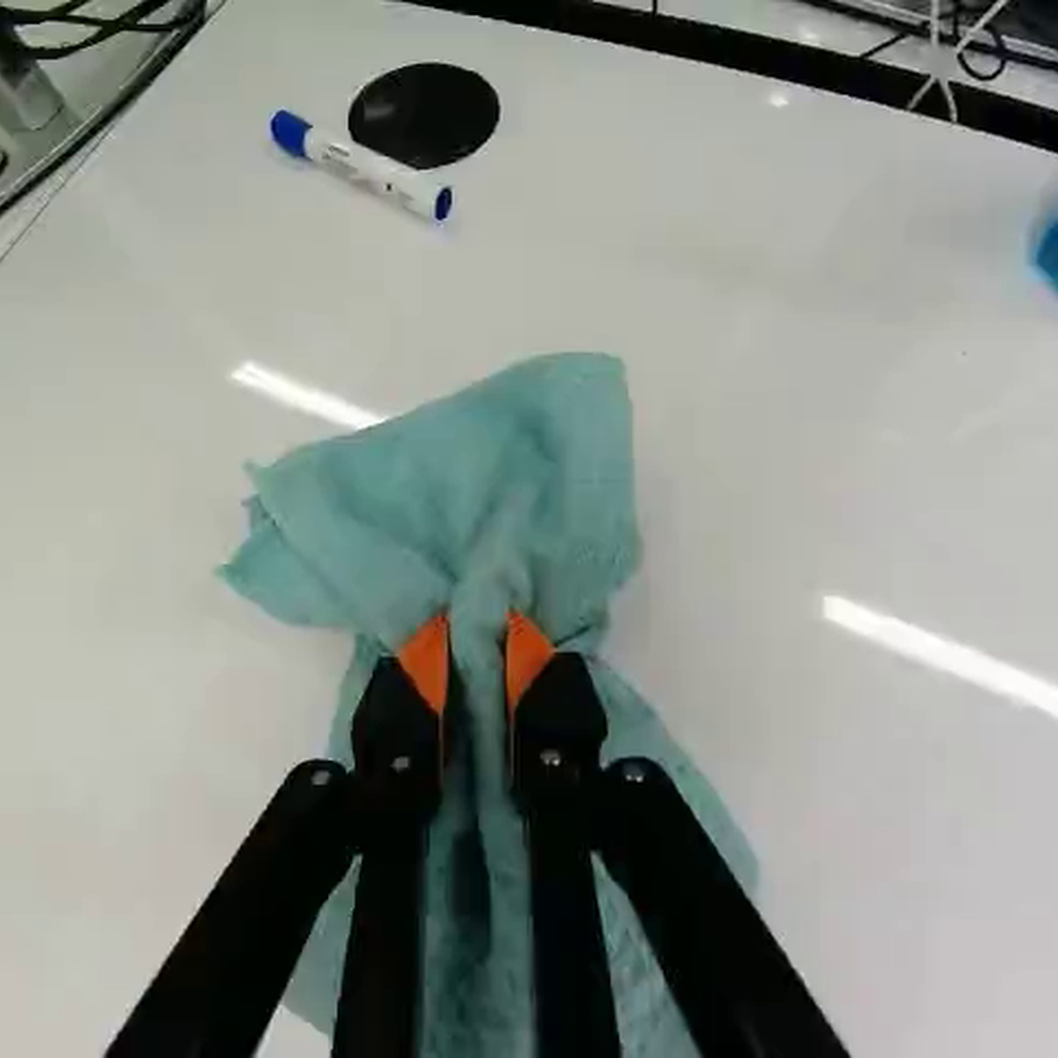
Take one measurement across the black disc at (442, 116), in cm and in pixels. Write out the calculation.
Actual span ≈ 9.1 cm
Edge pixels: (349, 116), (499, 116)
Apparent span = 499 − 349 = 150 px
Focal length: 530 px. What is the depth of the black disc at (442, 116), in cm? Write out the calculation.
Distance = focal length × actual span ÷ apparent span = 530 × 9.1 ÷ 150 = 32.2 cm
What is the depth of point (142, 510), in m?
0.245
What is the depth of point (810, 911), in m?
0.179
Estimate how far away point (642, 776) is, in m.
0.121
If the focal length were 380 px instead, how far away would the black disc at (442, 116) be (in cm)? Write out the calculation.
Distance = focal length × actual span ÷ apparent span = 380 × 9.1 ÷ 150 = 23.1 cm
